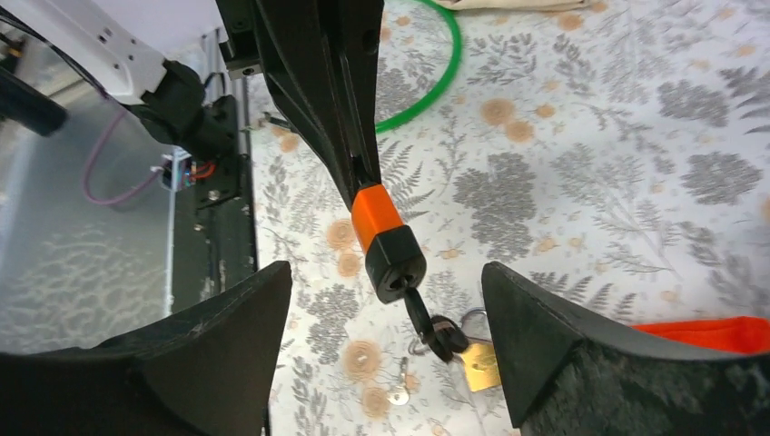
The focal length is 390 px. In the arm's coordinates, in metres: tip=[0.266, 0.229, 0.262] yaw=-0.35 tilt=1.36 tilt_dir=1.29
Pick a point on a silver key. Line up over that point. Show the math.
Silver key: pixel (397, 394)
Going straight down, the gripper lands at: (398, 283)
Error right in the image: about -0.072 m
Error up in the image: about -0.027 m
Image right, in the arm's axes = (cos(yaw), sin(yaw)) = (cos(-0.35), sin(-0.35)) = (0.939, -0.343)
Image up, in the arm's axes = (-sin(yaw), cos(yaw)) = (0.343, 0.939)
Move = error right * image right + error up * image up = -0.072 * (0.939, -0.343) + (-0.027) * (0.343, 0.939) = (-0.077, -0.001) m
Target = tip + move = (0.266, 0.229) + (-0.077, -0.001) = (0.189, 0.228) m
Distance to move = sqrt((-0.077)^2 + (-0.001)^2) = 0.077 m
Lined up before moving (within 0.02 m)? 0.077 >= 0.02, so no
